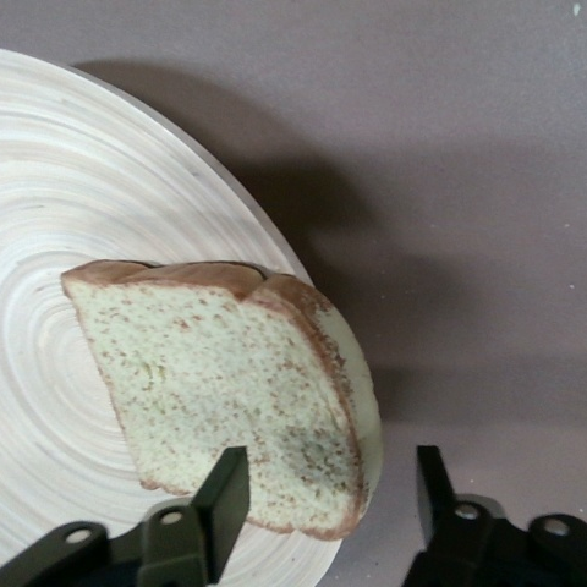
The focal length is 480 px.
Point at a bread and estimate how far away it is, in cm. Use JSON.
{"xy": [214, 380], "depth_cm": 18.1}
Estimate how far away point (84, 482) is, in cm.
26.4
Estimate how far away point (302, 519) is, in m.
0.183
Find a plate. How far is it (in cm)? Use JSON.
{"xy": [42, 245], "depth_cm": 21.9}
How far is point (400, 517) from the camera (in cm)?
23.6
